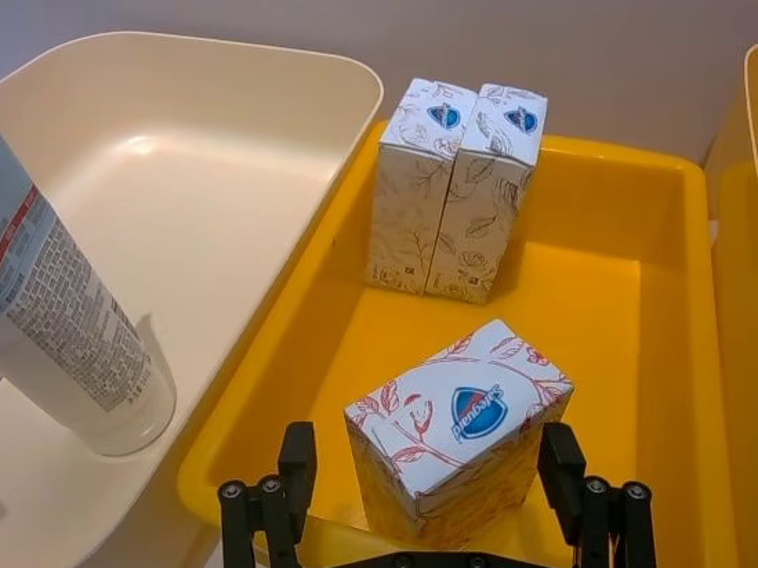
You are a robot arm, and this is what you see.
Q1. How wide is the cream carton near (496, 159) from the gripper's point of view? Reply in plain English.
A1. A gripper closing on the cream carton near (496, 159) needs an opening of about 3.4 cm.

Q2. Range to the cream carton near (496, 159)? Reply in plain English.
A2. The image puts the cream carton near (496, 159) at a depth of 23.8 cm.

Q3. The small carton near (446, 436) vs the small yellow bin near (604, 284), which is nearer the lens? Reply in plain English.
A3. Looking at the small carton near (446, 436) and the small yellow bin near (604, 284), what sits nearer the lens is the small carton.

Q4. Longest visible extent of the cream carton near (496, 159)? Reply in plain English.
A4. The span of the cream carton near (496, 159) along its longest direction is 11.2 cm.

